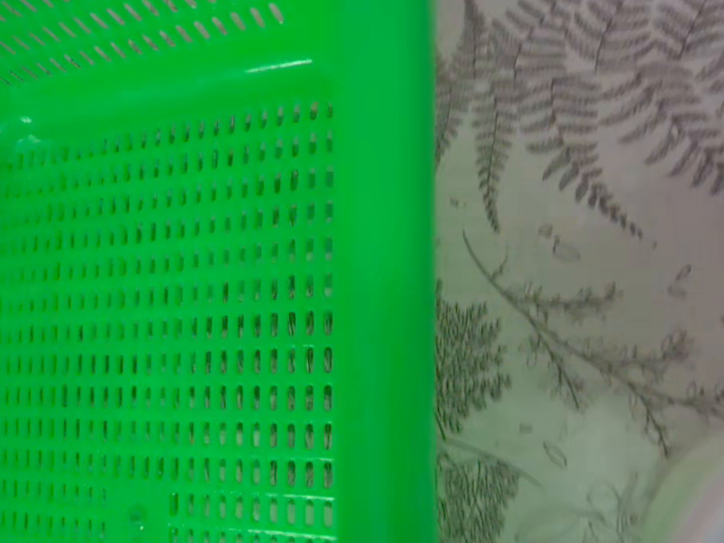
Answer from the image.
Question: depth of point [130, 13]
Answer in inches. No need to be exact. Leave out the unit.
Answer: 7

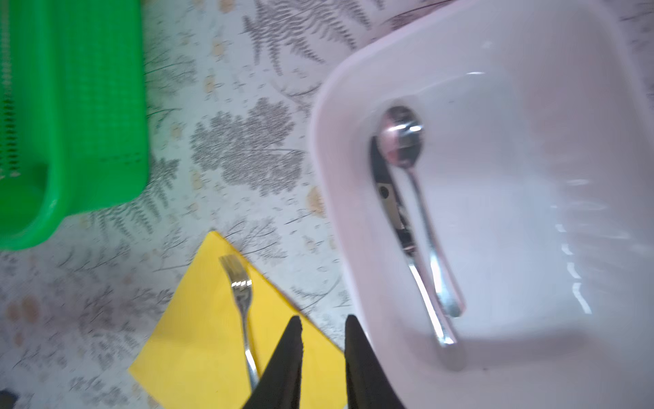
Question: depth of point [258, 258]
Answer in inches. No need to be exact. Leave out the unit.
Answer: 9

